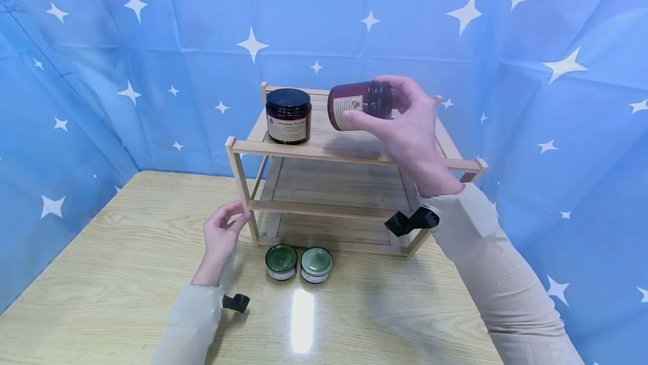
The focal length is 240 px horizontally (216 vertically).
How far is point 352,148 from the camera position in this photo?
33.1 cm

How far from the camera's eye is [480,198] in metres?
0.23

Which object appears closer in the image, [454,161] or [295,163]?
[454,161]

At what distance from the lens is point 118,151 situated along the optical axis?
632 mm

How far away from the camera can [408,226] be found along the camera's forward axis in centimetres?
27.6

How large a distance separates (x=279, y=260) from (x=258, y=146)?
254 mm

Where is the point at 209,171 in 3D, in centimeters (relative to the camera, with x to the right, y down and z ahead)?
(-30.5, -3.4, 67.9)

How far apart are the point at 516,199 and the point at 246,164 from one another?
665mm

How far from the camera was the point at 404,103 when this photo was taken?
0.28 meters

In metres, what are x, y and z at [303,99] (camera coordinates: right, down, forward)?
(-0.018, -0.117, 0.305)

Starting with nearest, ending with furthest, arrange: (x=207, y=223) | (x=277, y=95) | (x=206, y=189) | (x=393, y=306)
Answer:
(x=277, y=95), (x=207, y=223), (x=393, y=306), (x=206, y=189)

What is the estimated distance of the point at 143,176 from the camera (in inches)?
26.23

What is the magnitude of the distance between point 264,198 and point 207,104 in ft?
0.98

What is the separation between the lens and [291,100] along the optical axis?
0.990 ft

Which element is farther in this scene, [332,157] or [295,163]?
[295,163]

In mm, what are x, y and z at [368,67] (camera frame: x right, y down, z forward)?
(102, -255, 479)

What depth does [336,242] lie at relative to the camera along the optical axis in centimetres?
53.2

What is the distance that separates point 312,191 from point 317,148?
0.490 feet

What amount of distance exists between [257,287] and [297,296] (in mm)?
80

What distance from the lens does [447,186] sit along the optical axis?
0.24 m

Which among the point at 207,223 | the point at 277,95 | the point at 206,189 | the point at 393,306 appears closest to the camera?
the point at 277,95

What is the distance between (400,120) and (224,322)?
0.46m

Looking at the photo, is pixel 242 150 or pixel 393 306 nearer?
pixel 242 150
